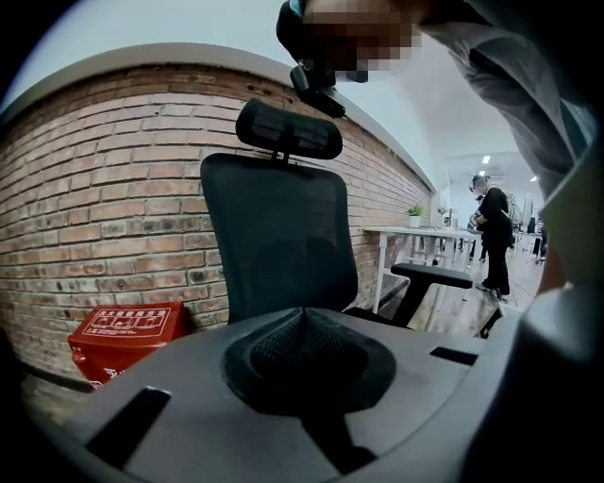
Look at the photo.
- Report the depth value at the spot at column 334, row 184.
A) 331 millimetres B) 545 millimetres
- B
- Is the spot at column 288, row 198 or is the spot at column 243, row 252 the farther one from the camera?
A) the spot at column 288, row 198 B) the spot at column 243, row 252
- A
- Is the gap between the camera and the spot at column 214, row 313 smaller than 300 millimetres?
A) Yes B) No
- B
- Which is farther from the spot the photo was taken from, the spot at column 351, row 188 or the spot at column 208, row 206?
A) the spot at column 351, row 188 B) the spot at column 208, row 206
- A
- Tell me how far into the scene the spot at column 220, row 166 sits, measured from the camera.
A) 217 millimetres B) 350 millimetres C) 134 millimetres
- B
